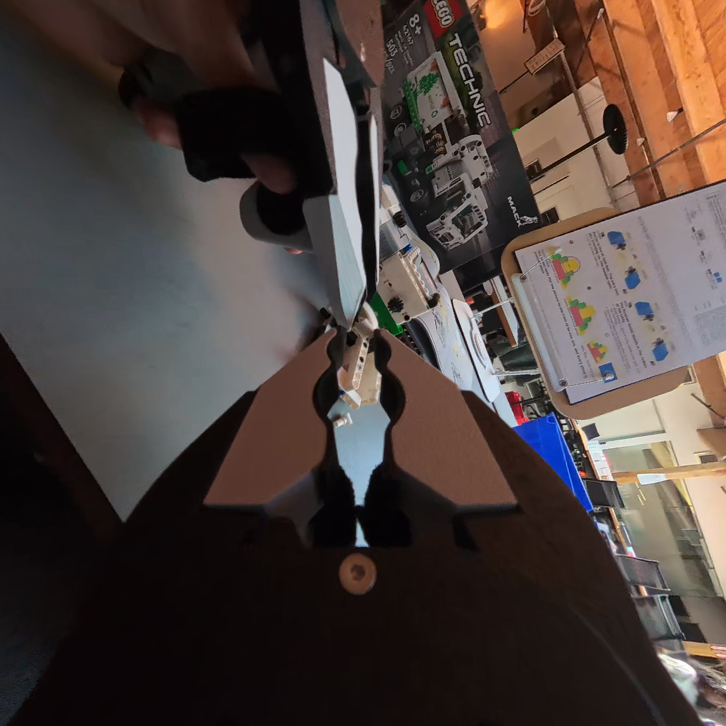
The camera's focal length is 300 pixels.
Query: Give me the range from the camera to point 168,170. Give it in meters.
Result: Roughly 0.169 meters
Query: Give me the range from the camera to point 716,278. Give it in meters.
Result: Roughly 0.537 meters
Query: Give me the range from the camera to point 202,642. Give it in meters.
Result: Roughly 0.042 meters
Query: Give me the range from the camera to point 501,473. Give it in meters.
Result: Roughly 0.070 meters
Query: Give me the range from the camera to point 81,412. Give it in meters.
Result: Roughly 0.107 meters
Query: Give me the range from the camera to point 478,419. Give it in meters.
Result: Roughly 0.084 meters
